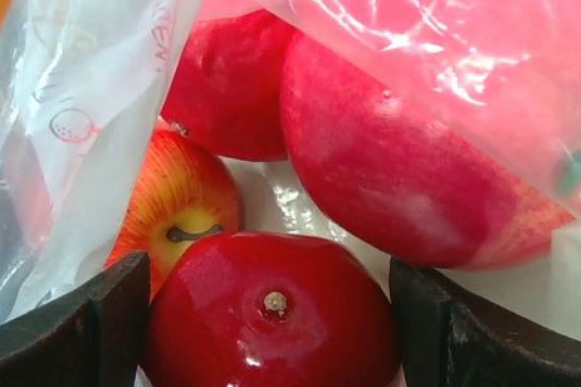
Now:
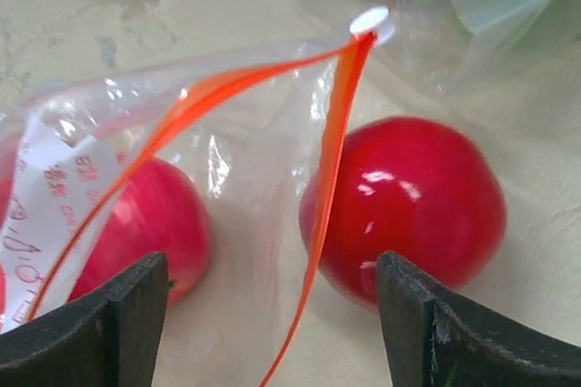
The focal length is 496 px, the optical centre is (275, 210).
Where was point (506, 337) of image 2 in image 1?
on the gripper
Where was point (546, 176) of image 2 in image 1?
out of view
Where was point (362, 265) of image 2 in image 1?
moved
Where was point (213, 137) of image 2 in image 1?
out of view
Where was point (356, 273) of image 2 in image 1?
moved
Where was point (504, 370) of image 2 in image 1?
on the gripper
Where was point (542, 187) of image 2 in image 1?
out of view
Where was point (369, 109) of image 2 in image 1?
out of view
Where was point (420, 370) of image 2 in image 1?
on the gripper
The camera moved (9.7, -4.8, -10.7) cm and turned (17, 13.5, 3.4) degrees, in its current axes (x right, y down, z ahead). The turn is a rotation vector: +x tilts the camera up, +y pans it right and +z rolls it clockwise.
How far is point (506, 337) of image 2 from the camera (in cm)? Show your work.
Match in image 1: it moves with the camera, so can't triangulate
Estimated depth: about 8.3 cm
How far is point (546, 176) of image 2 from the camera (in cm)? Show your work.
Match in image 1: out of view, so can't triangulate
Estimated depth: about 21.5 cm
